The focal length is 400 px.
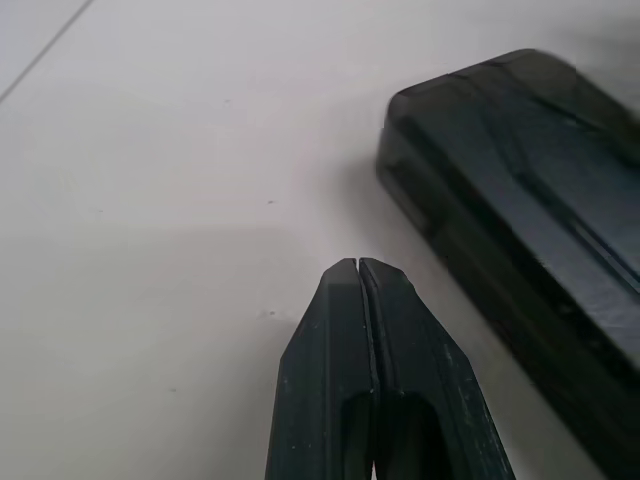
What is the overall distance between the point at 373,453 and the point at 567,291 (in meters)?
0.061

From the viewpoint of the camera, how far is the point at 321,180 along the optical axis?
137mm

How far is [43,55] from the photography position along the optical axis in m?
0.167

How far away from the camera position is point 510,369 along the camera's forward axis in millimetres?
109

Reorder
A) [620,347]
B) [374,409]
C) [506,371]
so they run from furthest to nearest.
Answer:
[506,371] → [620,347] → [374,409]

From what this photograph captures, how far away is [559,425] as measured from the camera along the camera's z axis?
0.101m

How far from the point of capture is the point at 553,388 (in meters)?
0.100

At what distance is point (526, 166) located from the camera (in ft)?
0.356

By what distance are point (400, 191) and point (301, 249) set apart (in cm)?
3.9

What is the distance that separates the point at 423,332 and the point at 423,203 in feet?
0.212

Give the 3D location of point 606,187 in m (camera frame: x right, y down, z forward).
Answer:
(0.077, -0.015, 0.105)

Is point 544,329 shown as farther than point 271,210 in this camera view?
No

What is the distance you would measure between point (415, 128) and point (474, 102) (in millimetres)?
23

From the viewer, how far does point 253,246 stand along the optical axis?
0.401 feet

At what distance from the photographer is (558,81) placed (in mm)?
131

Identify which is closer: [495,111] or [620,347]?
[620,347]

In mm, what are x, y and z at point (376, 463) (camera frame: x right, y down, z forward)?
(9, 35, 62)

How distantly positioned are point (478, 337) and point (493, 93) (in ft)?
0.251

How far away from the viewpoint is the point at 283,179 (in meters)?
0.136

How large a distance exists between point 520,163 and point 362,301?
0.226 ft

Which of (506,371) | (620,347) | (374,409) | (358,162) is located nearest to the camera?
(374,409)

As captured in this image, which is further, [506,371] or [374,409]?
[506,371]

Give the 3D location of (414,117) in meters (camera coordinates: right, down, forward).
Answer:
(0.028, -0.037, 0.118)
